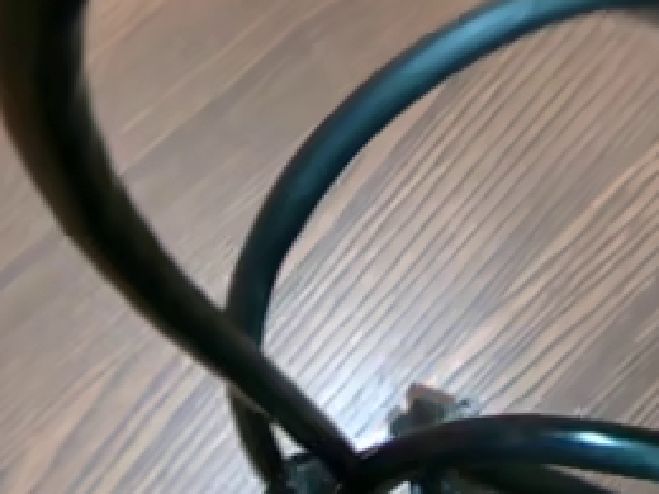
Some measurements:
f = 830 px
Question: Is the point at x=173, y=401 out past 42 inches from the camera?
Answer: no

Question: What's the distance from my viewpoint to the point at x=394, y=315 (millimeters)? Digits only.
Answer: 449

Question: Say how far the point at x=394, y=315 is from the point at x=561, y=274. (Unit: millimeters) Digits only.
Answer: 96

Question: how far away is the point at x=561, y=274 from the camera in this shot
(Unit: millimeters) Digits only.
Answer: 454

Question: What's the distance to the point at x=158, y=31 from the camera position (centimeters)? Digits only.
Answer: 54

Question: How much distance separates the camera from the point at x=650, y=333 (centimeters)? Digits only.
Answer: 44

